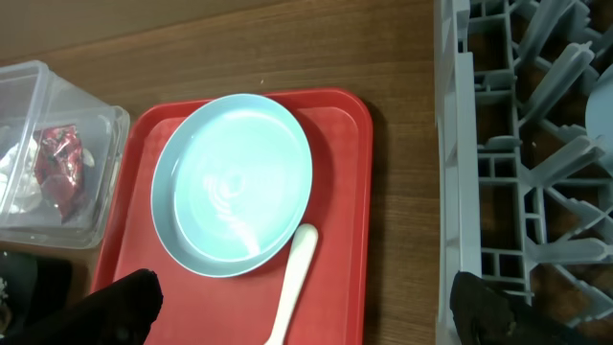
[request] On which side should I place a label so it sits over the red wrapper, left or right?
A: right B: left
[reply] B
[request] To come at the red wrapper from its side facing away from the gripper, should you approach it from its right or left, in the camera's view?
A: right B: left
[reply] B
